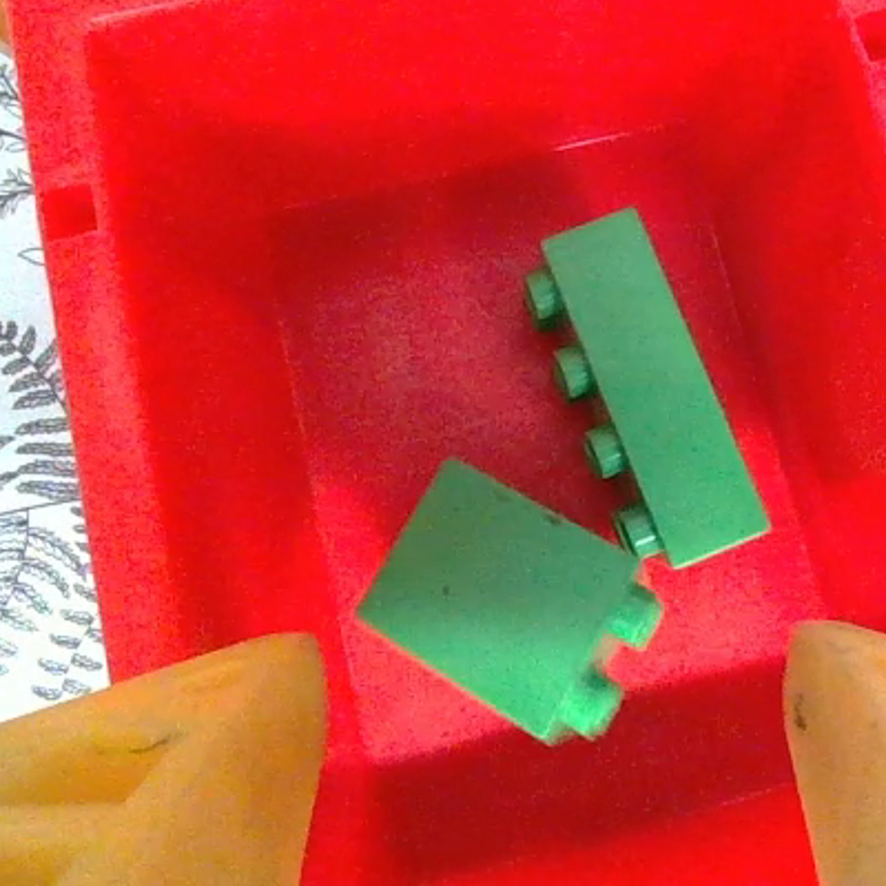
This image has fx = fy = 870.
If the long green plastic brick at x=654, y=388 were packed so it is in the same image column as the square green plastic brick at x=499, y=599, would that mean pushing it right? no
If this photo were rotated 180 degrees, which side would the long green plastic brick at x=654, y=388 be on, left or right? left
